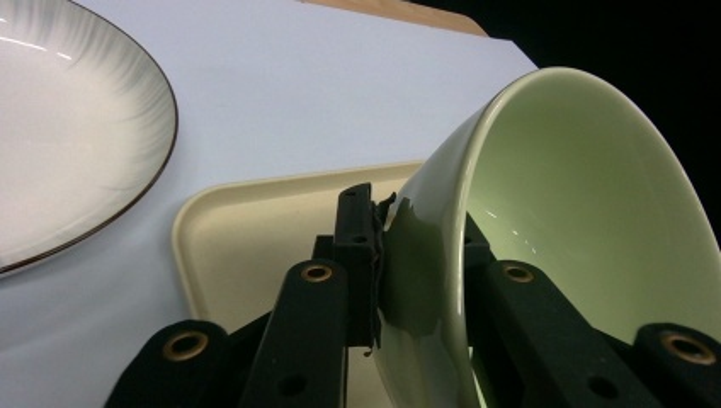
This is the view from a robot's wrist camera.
1. the depth at the plate at [58, 128]?
Options: 12.2 centimeters | 28.5 centimeters | 43.5 centimeters | 18.7 centimeters
18.7 centimeters
2. Say the depth of the bowl at [587, 230].
Options: 11.9 centimeters | 8.3 centimeters | 17.1 centimeters
17.1 centimeters
3. Which is farther out, pixel [662, 209] or the tray at [247, 230]?
Options: pixel [662, 209] | the tray at [247, 230]
the tray at [247, 230]
4. How long would a straight line from pixel [266, 218] to the tray at [247, 230] be, in centimetres?
1.3 centimeters
5. Measure the straight-line distance from the bowl at [587, 230] to the plate at [58, 128].
Options: 18.5 centimeters | 26.6 centimeters
26.6 centimeters
6. I need to know if pixel [65, 174] is closer than 30 centimeters to the camera.
Options: No | Yes
Yes
7. Estimate how far from the lens pixel [677, 286] is.
Options: 14.8 centimeters | 30.2 centimeters | 7.2 centimeters
14.8 centimeters
8. What depth would a depth sensor at the camera report for pixel [266, 218]?
Options: 21.2 centimeters | 10.3 centimeters
21.2 centimeters
